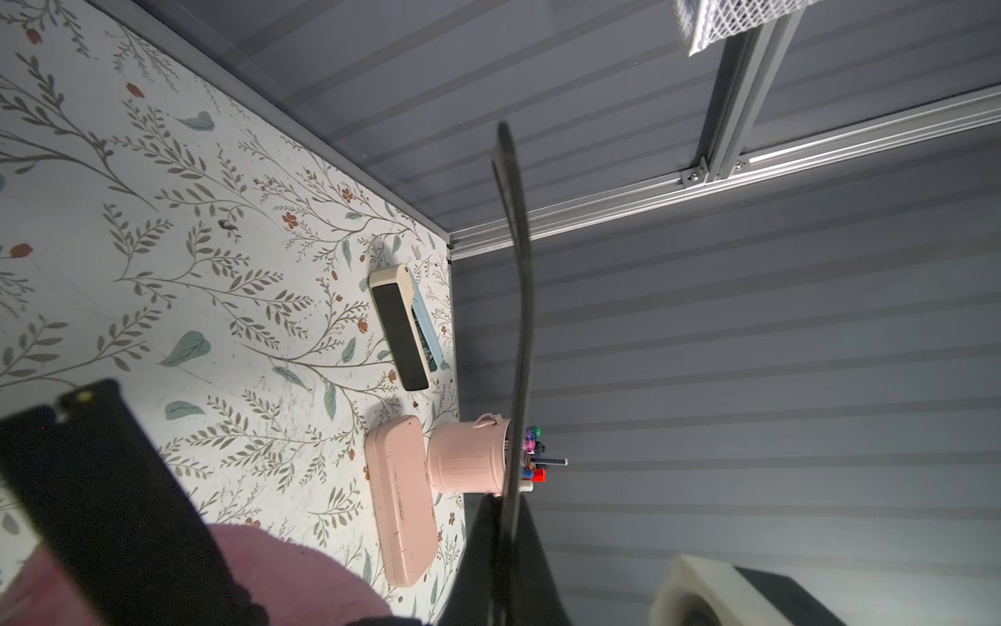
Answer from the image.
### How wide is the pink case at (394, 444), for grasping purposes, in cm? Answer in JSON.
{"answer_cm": 6.9}

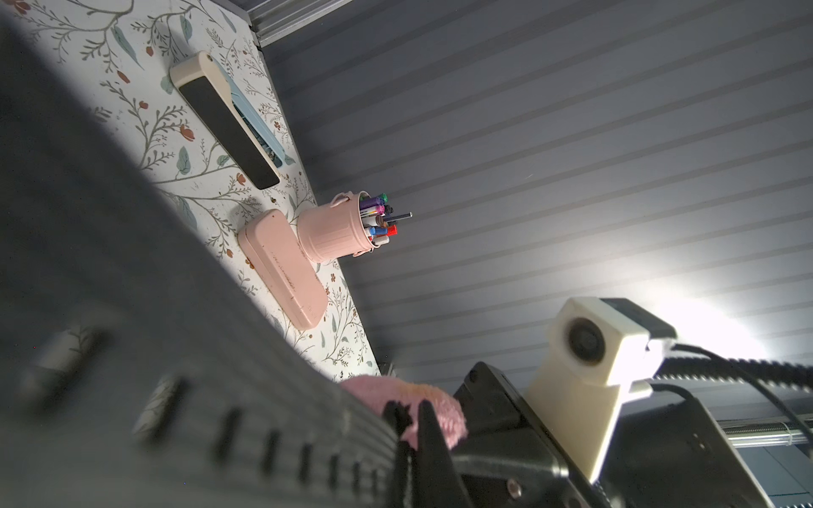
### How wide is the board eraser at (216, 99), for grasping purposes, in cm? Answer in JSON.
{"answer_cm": 5.9}

